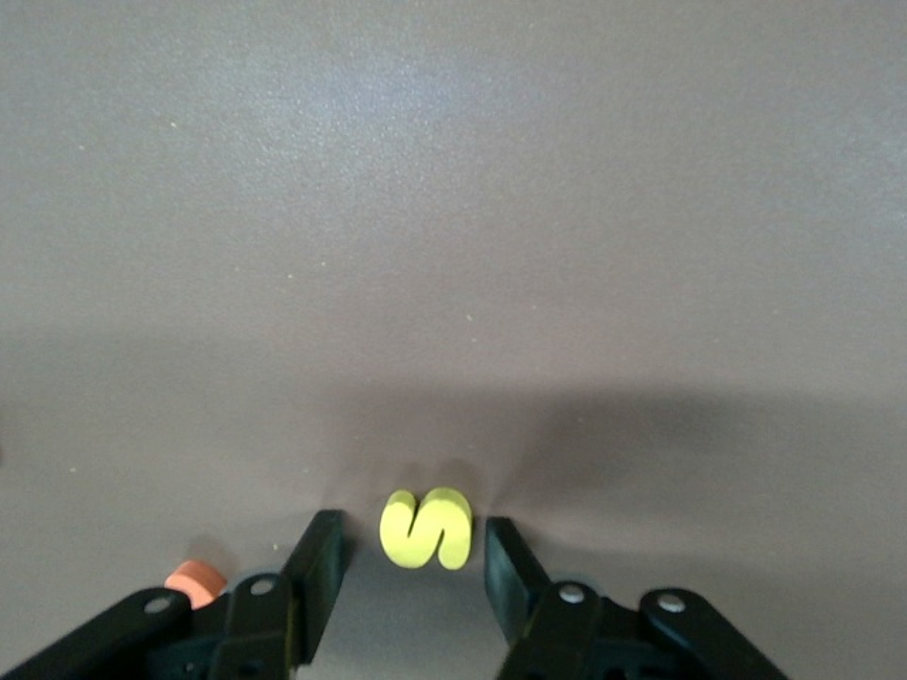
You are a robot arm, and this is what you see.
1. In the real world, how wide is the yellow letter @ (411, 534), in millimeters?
25 millimeters
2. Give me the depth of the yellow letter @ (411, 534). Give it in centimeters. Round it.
15 centimeters
